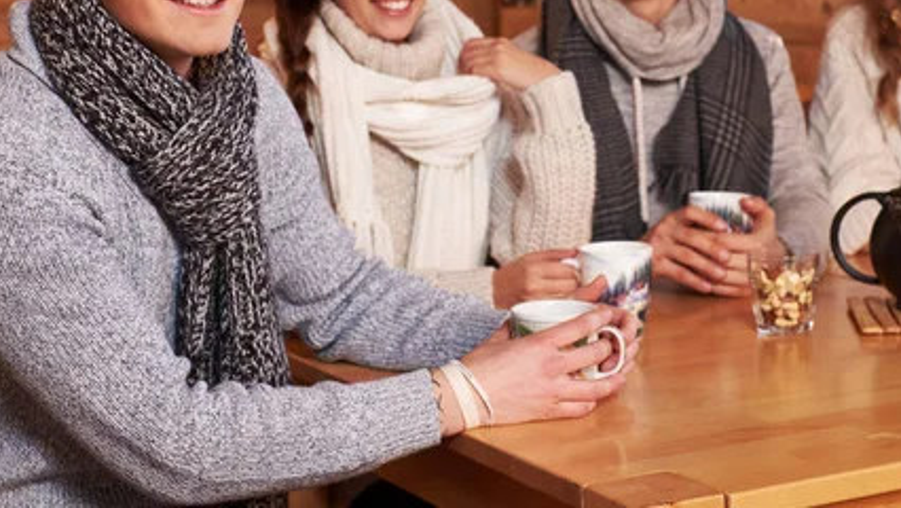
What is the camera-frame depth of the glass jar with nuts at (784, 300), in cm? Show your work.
Edges: (785, 256), (784, 334)
Actual span across the line of sight ≈ 9.2 cm
Apparent span = √((785 − 784)² + (334 − 256)²) = 78 px
Focal length ≈ 1770 px
Distance = focal length × actual span ÷ apparent span = 1770 × 9.2 ÷ 78 = 208.8 cm
